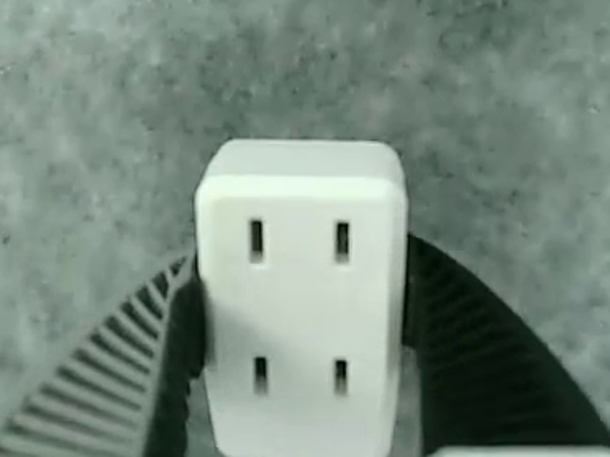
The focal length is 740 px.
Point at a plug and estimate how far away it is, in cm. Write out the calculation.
Location: (299, 218)
Edge pixels: (207, 309), (400, 313)
Span in pixels = sqrt((400 - 207)^2 + (313 - 309)^2) = 193 px
True span: about 2.7 cm
Distance from the camera = focal length * true span / span in pixels = 740 * 2.7 / 193 = 10.4 cm
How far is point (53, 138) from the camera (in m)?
0.111
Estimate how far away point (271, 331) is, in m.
0.103
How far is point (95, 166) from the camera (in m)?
0.113
